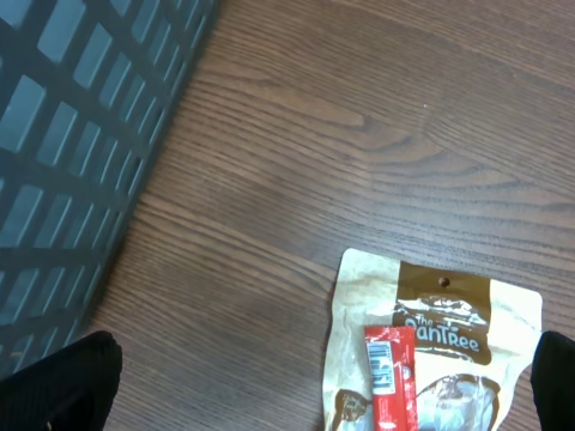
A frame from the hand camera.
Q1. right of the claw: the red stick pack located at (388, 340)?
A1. yes

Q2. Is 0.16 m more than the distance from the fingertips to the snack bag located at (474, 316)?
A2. no

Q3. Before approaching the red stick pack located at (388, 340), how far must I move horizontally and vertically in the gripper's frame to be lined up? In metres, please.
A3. 0.046 m to the right; 0.117 m down

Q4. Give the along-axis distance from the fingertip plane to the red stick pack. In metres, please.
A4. 0.127 m

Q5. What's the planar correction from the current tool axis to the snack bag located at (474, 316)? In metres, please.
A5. 0.111 m to the right; 0.114 m down

